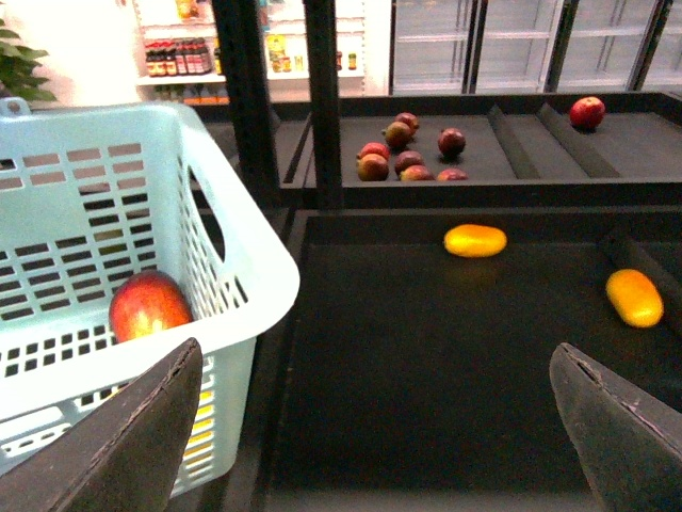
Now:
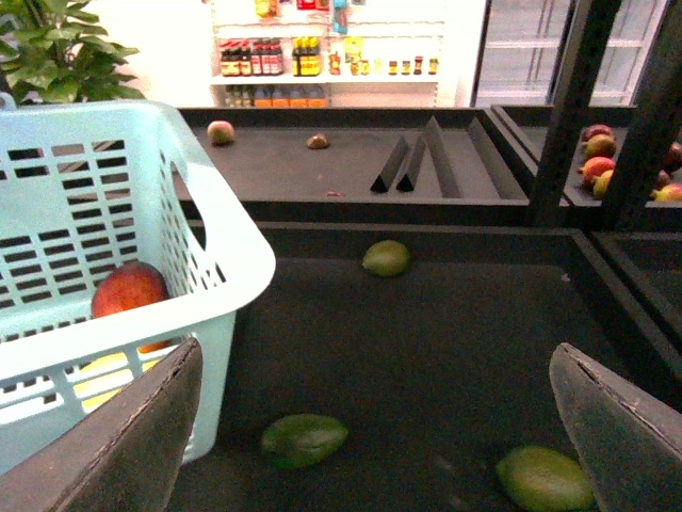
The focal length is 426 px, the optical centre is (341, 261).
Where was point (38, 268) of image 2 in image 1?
[56, 276]
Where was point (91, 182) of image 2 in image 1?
[107, 188]
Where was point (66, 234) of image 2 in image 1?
[83, 241]
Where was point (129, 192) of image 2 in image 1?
[146, 197]
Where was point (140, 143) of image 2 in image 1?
[156, 146]
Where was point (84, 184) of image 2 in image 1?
[101, 189]
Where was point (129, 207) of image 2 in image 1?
[146, 212]
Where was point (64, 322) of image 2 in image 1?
[83, 331]
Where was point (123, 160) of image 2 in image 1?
[139, 164]
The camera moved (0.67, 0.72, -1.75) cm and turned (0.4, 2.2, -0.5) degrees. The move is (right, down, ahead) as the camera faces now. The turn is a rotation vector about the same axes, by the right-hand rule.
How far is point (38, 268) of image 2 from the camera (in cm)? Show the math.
Match in image 1: (56, 276)
Lens distortion: small
With the camera's turn undone = (56, 276) rotated by (-0.4, -2.2, 0.5) degrees = (31, 277)
Parallax in y = 277 - 268 = 9 px, too small to triangulate
Estimated depth ≈ 44.6 cm
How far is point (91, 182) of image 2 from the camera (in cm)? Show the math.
Match in image 1: (107, 188)
Lens distortion: small
With the camera's turn undone = (107, 188) rotated by (-0.4, -2.2, 0.5) degrees = (86, 187)
Parallax in x = 86 - 91 = -5 px, too small to triangulate
Estimated depth ≈ 40.1 cm
